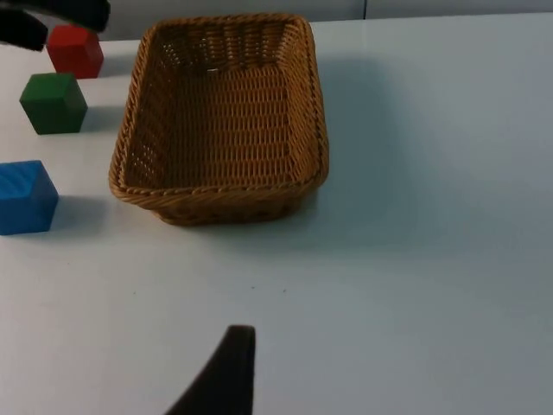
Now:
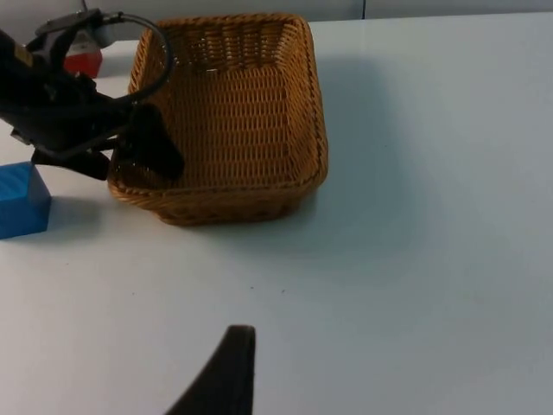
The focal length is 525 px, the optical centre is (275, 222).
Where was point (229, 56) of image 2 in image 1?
[230, 56]
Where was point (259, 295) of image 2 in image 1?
[260, 294]
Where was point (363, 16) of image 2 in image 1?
[364, 16]
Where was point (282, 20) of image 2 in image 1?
[284, 20]
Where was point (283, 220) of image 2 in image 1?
[284, 220]
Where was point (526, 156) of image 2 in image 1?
[527, 156]
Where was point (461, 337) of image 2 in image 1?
[462, 337]
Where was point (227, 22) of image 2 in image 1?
[228, 22]
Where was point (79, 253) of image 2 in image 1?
[80, 253]
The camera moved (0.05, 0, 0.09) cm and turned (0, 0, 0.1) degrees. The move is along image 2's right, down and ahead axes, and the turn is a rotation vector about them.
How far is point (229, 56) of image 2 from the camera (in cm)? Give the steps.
Same point in image 1: (230, 56)
Lens distortion: small
Corrected for the turn = (230, 56) rotated by (0, 0, -0.1) degrees = (230, 56)
Disparity in x = 230 − 229 = 1 px, too small to triangulate
Depth by eye ≈ 65.9 cm
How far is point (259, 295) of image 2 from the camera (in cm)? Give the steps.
Same point in image 1: (260, 294)
Lens distortion: small
Corrected for the turn = (260, 294) rotated by (0, 0, -0.1) degrees = (260, 294)
Disparity in x = 260 − 259 = 1 px, too small to triangulate
Depth by eye ≈ 45.5 cm
